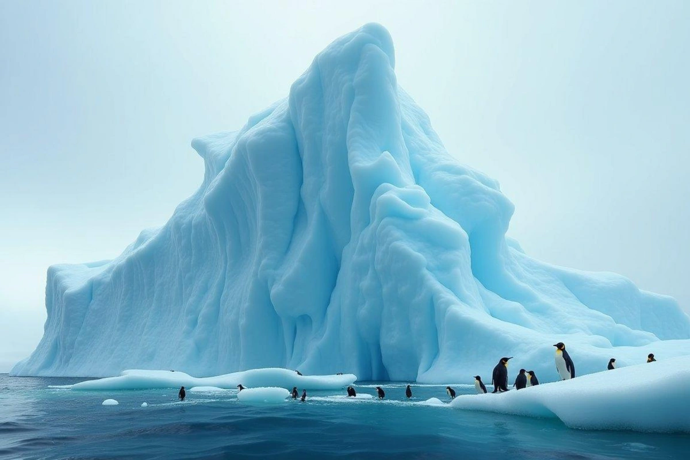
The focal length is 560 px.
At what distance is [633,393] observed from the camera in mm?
6723

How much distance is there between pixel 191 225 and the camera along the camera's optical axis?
100 ft

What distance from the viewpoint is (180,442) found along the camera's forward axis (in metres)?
6.96

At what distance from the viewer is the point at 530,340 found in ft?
53.0

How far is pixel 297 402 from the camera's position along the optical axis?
12.8 metres

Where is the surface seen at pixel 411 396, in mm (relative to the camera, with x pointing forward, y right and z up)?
(13406, 1609, -3998)

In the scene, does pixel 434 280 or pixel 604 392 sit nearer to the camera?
pixel 604 392

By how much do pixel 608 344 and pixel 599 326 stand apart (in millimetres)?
5469

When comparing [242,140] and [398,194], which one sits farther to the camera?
[242,140]

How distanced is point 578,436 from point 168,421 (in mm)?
6125

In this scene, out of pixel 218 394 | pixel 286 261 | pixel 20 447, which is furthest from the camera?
pixel 286 261

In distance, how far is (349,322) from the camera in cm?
2188

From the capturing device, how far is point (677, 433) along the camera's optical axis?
700 cm

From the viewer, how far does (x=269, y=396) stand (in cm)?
1277

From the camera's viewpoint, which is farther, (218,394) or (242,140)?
(242,140)

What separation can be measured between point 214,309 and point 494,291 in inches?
533

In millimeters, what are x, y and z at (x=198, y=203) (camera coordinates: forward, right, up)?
(31828, -8377, 1492)

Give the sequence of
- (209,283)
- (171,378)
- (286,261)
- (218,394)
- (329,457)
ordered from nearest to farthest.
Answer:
(329,457) → (218,394) → (171,378) → (286,261) → (209,283)

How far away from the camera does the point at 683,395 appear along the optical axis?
6457mm

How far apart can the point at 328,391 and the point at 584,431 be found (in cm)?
972

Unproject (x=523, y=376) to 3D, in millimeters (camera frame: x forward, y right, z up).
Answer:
(11398, 3646, -3000)

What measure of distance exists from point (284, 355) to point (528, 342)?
40.6ft

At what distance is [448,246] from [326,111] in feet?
28.2
